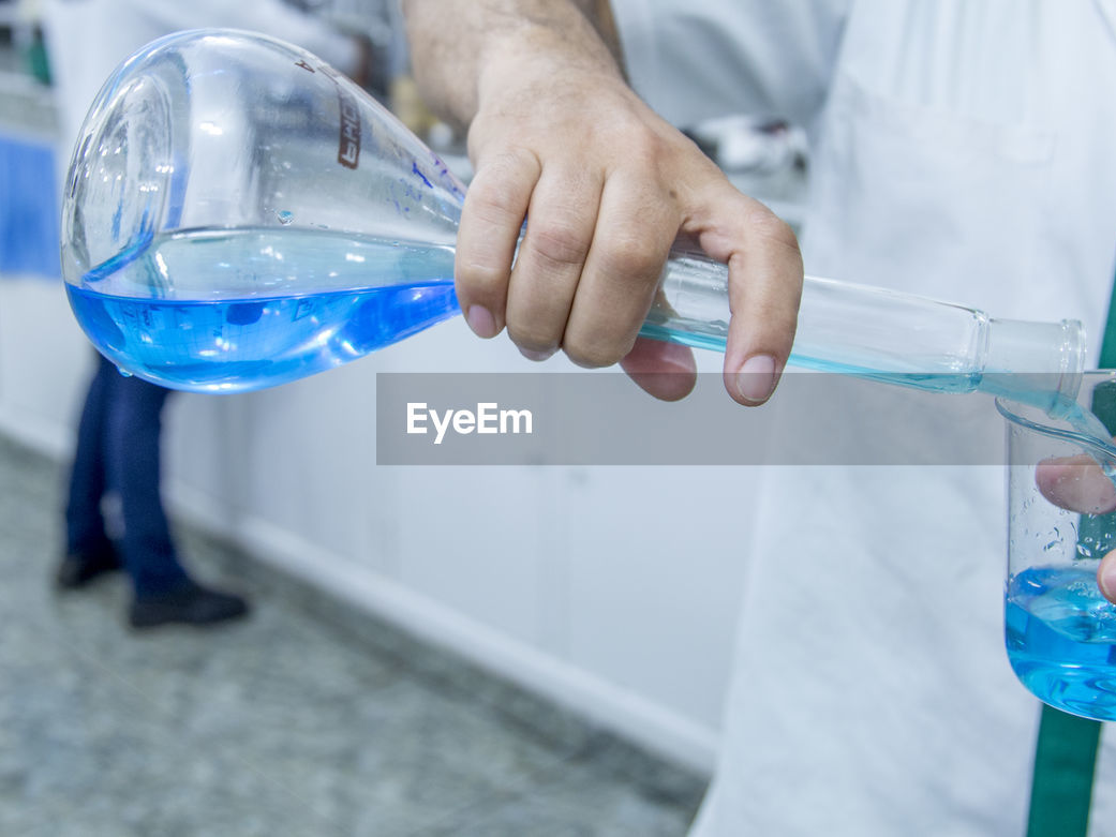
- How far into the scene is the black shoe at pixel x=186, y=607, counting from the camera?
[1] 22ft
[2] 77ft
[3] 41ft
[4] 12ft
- 4
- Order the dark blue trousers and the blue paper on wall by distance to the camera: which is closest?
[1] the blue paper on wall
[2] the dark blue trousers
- 2
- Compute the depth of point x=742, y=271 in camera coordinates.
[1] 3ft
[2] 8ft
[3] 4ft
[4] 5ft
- 4
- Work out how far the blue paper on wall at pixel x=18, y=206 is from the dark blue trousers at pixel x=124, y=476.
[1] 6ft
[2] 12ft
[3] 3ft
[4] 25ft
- 3
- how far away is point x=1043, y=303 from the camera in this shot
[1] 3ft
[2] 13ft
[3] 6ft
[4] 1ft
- 3
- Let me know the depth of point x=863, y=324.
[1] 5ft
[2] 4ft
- 1
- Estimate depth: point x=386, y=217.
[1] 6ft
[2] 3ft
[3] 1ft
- 1
